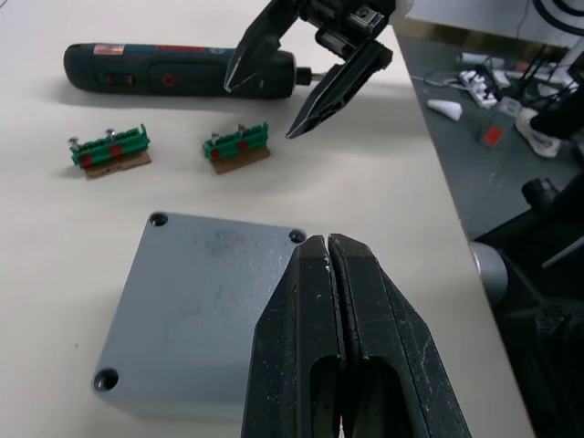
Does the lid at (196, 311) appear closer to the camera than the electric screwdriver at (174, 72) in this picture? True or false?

True.

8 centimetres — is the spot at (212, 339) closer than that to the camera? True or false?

False.

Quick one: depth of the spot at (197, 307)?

13.4 centimetres.

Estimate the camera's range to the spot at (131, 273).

13.8 centimetres.

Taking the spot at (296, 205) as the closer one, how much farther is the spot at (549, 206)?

23.9 centimetres.

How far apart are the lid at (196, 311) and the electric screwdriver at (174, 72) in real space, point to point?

19.9 centimetres.

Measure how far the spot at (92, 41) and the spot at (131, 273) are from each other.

27.0 centimetres.

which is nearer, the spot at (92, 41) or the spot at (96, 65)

The spot at (96, 65).

